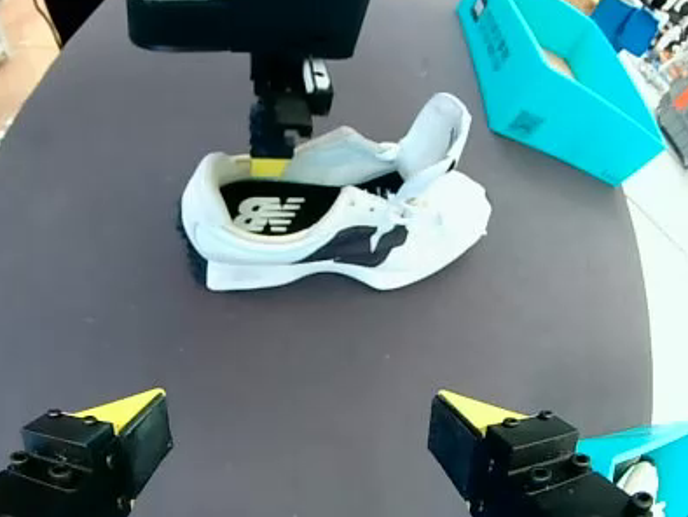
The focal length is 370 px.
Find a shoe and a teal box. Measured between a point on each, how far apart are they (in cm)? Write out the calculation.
Shoe: pixel (376, 213), depth ≈ 26.9 cm
Teal box: pixel (589, 121), depth ≈ 36.4 cm
Difference across the image ≈ 37.5 cm
Depth difference = 36.4 - 26.9 = 9.5 cm
Distance = √(difference across the image² + depth difference²) = √(37.5² + 9.5²) = 38.7 cm
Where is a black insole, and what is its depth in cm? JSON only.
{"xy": [268, 208], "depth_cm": 30.5}
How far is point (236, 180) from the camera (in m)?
0.289
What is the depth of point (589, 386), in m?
0.336
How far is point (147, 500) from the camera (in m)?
0.247
